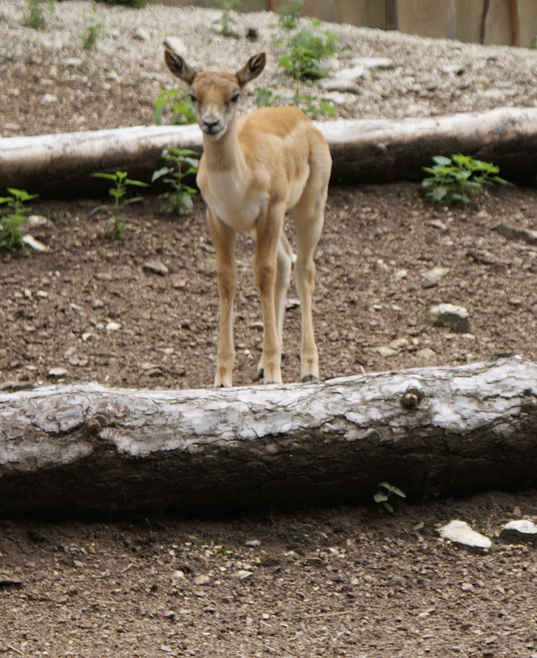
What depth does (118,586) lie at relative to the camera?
6418 mm

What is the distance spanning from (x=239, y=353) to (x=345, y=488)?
381 cm

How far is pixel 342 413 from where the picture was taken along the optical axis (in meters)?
7.54

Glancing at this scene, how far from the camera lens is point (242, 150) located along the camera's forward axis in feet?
31.1

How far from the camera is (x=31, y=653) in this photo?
17.8 feet

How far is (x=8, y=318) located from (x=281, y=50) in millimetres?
9279

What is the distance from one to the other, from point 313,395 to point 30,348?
362cm

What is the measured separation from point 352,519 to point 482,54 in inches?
573

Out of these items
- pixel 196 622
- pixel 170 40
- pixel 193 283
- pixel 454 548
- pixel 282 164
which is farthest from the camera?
pixel 170 40

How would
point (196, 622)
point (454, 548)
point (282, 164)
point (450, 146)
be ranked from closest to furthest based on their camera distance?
1. point (196, 622)
2. point (454, 548)
3. point (282, 164)
4. point (450, 146)

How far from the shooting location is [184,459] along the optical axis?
715 cm

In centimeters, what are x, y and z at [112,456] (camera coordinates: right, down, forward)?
(-72, 59, 696)

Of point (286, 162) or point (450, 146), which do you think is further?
point (450, 146)

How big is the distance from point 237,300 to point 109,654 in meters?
7.36

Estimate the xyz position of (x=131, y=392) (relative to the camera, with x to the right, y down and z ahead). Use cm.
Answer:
(-69, 32, 756)

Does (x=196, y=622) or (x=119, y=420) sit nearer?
(x=196, y=622)

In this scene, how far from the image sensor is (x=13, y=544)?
22.2 ft

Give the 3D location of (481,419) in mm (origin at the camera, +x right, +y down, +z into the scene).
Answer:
(1091, 465, 7672)

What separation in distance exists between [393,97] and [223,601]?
13091 mm

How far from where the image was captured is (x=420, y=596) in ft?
21.1

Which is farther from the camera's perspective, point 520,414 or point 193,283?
point 193,283

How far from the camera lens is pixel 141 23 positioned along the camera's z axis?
20.0 metres

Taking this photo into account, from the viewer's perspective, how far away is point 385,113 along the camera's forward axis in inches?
701
